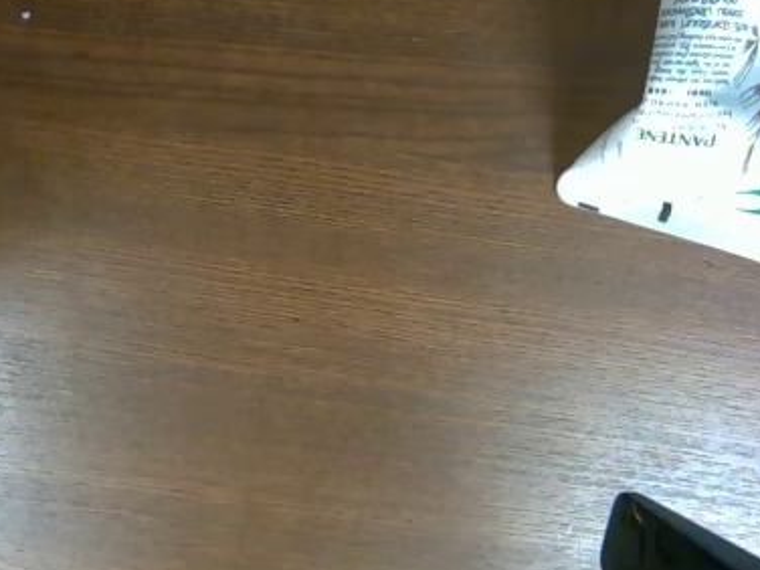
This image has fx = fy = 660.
How far away is the white Pantene sachet from the hand's fingertips? A rough figure will do. Reply in plain English. -> 0.18 meters in a straight line.
